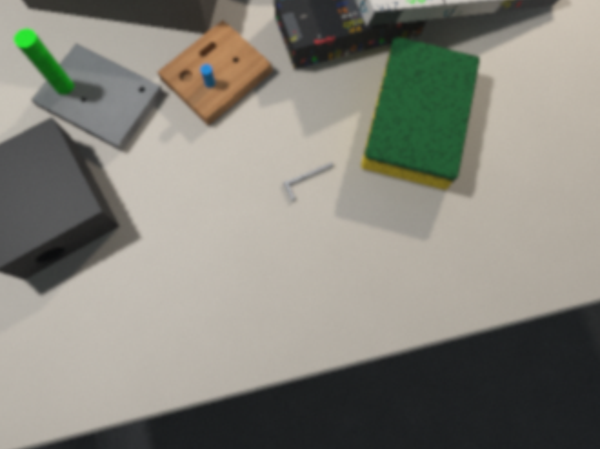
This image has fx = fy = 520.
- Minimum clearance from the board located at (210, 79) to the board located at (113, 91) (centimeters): 0.5
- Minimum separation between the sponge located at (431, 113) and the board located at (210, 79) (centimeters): 8.1
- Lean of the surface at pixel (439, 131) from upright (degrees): 90
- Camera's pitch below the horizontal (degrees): 75
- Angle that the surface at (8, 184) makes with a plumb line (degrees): 90
